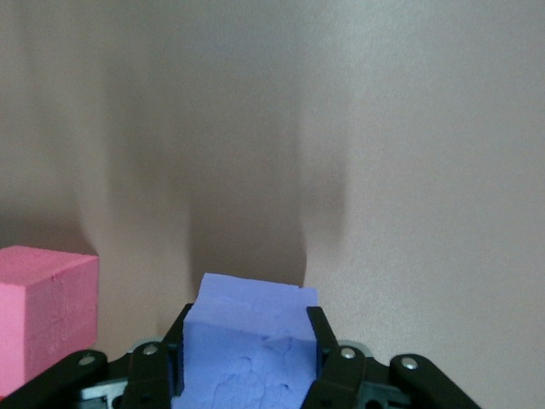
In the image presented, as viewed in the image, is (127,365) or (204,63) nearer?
(127,365)

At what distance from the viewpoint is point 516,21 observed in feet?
0.590

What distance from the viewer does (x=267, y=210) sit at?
0.667 feet

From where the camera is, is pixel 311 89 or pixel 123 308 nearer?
pixel 311 89

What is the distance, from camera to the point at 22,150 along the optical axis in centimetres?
21.2

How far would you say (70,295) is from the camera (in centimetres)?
19.1

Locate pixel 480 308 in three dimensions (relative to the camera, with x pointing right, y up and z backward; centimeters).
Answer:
(12.5, -6.1, -19.9)

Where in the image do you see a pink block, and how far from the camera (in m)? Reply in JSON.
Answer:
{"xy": [43, 316], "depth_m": 0.170}

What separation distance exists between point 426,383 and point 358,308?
0.355ft

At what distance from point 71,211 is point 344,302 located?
185mm

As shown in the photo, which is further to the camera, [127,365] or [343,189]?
[343,189]

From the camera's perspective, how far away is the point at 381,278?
20.2 centimetres

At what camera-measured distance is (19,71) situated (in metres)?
0.206

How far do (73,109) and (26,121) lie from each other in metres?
0.033

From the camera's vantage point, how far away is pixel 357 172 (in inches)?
7.73

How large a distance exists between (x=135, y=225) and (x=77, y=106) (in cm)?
8.3

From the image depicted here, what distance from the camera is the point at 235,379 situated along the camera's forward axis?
0.124m

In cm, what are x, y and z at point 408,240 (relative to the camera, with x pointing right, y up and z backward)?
(8.0, -2.0, -19.8)
